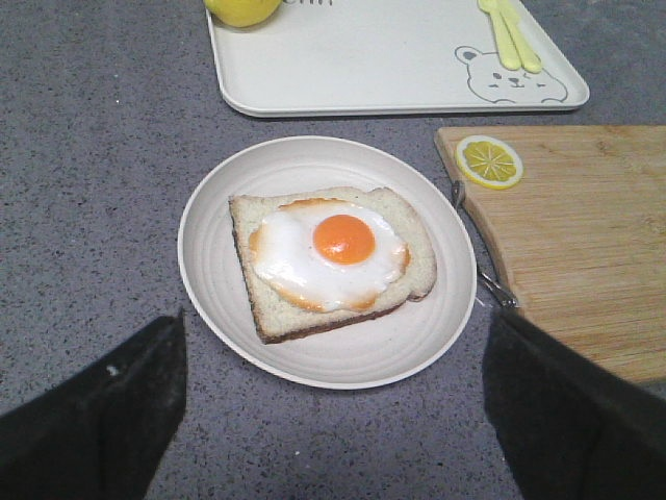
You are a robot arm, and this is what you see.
Prompt: please estimate depth for the round white plate
[A] 62.5cm
[B] 122.3cm
[C] 32.0cm
Response: C

Prompt: Looking at the picture, what's the actual width of the bread?
[A] 24.7cm
[B] 13.3cm
[C] 7.2cm
Response: B

Prompt: Estimate the round white plate's real width, not how big it looks in the image.
[A] 9.8cm
[B] 5.0cm
[C] 19.4cm
Response: C

Prompt: Which of the lemon slice at (489, 161) or the bread is the shorter distance from the camera?
[A] the lemon slice
[B] the bread
Response: B

Prompt: Camera-to-white tray at (325, 57) range?
[A] 26.6cm
[B] 176.5cm
[C] 94.0cm
[D] 50.0cm
Response: D

